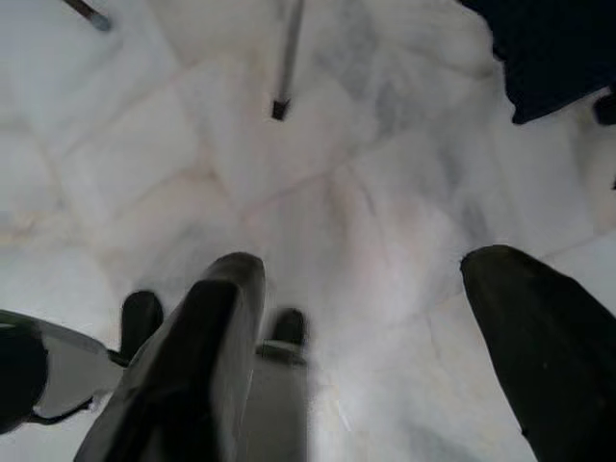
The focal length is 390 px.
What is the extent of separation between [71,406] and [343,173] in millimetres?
484

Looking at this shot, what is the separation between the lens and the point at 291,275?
2.129 ft

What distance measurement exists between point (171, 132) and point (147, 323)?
1.060ft

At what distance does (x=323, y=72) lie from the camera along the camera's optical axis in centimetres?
66.1

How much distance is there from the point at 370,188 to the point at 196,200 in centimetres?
29.5

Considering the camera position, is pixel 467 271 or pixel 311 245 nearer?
pixel 467 271

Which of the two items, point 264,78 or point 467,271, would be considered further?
point 264,78

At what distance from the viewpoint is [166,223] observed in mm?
662

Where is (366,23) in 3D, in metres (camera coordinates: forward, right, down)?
(0.663, 0.102, -0.349)

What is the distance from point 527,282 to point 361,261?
574 mm

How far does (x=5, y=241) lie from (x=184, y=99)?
0.401 metres

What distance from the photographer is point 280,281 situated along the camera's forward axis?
649 millimetres

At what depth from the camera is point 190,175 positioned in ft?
2.177

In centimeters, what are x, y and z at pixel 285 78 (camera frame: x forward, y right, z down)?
(59.6, -3.4, -22.8)

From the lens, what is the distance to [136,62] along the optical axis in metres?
0.677

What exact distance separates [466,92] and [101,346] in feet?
2.157

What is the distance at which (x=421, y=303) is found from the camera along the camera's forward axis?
637 millimetres

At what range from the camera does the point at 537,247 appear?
63.5 centimetres

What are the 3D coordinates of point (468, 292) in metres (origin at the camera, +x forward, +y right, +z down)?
(0.097, 0.041, 0.017)

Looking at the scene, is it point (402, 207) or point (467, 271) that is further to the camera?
point (402, 207)

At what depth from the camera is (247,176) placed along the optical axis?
25.97 inches
